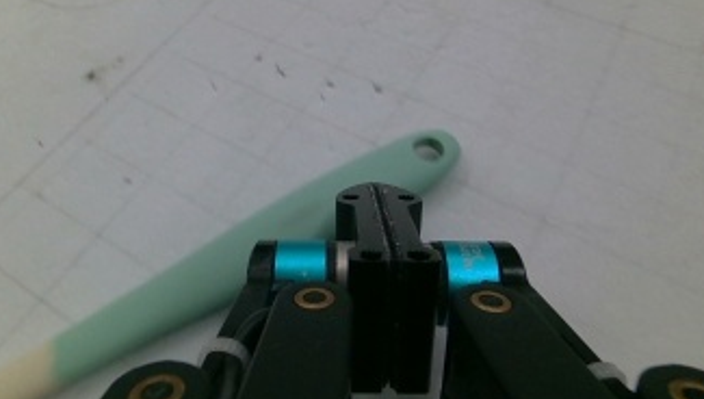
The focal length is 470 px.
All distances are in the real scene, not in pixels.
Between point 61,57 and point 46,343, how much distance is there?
90 mm

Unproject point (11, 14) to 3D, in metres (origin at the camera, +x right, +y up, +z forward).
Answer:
(-0.113, 0.062, 0.149)

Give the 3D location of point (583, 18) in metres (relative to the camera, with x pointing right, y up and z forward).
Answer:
(0.073, 0.057, 0.151)

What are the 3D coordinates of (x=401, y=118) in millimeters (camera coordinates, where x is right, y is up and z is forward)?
(13, 22, 127)

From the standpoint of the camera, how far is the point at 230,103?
129 mm

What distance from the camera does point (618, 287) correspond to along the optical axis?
0.342ft

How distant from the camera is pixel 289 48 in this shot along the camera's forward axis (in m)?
0.141

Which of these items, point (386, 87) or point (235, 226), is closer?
point (235, 226)

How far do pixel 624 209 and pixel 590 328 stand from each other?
33 millimetres

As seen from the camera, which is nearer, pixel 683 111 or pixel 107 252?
pixel 107 252

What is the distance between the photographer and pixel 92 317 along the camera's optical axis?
0.312ft

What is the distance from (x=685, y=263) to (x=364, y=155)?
0.251 feet

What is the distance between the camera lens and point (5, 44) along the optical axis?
5.55 inches

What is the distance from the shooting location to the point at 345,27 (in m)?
0.147

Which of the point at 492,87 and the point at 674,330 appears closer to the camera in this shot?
the point at 674,330

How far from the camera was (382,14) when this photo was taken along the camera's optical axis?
15.0cm

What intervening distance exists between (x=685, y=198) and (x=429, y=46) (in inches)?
3.06

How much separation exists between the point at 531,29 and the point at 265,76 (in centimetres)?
8.3

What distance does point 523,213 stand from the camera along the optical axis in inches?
4.45

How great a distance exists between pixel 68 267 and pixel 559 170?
120 mm

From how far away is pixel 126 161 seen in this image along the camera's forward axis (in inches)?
4.62
